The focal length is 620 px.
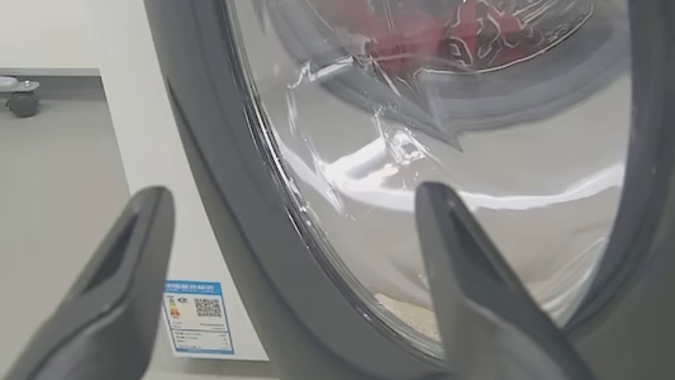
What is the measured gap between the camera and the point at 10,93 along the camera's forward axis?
120.9 cm

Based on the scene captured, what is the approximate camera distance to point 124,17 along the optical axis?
1.420 feet

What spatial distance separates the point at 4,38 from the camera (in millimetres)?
1105

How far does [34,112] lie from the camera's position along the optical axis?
1.158 metres

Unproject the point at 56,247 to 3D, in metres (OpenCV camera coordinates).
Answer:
(-0.388, 0.082, 0.844)

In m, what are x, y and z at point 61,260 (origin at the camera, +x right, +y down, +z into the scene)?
(-0.369, 0.096, 0.819)

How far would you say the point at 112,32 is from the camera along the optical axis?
0.441 m

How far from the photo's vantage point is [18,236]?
86.2cm

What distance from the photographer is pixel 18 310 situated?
746mm

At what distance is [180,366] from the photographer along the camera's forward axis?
671mm

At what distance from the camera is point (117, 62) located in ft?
1.496
